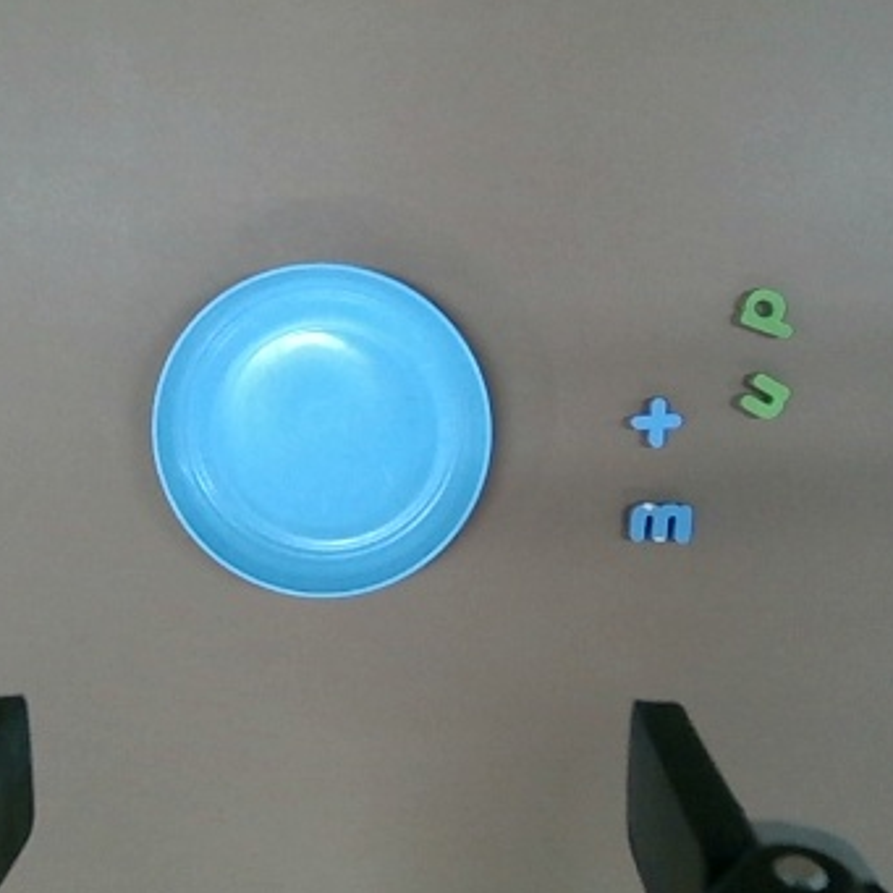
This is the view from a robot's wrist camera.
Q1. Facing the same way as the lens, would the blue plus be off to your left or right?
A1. right

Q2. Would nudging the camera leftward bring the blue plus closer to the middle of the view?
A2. no

